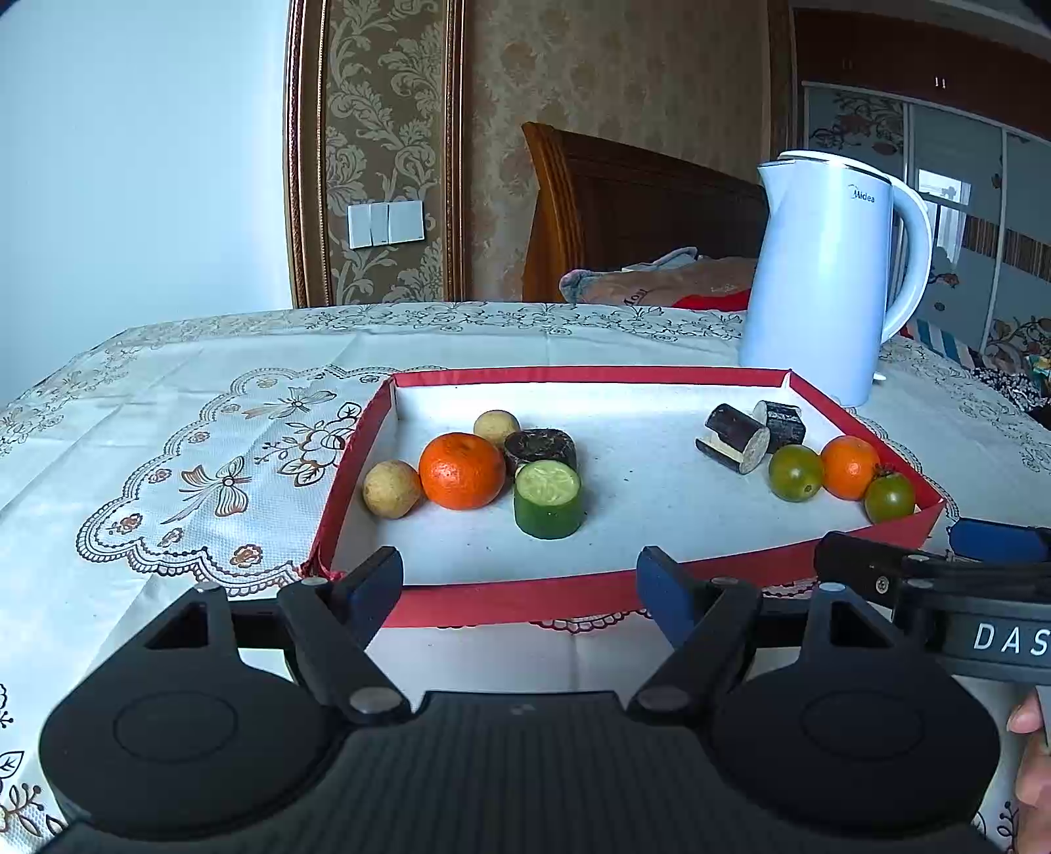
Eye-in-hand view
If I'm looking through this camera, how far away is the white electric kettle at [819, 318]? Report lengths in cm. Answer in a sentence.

Along the camera's viewing axis, the white electric kettle at [819, 318] is 37.7 centimetres out.

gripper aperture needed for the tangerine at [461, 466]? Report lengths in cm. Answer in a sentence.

For the tangerine at [461, 466], the width is 4.3 centimetres.

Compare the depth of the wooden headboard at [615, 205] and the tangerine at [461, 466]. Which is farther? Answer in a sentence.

Of the wooden headboard at [615, 205] and the tangerine at [461, 466], the more remote from the camera is the wooden headboard.

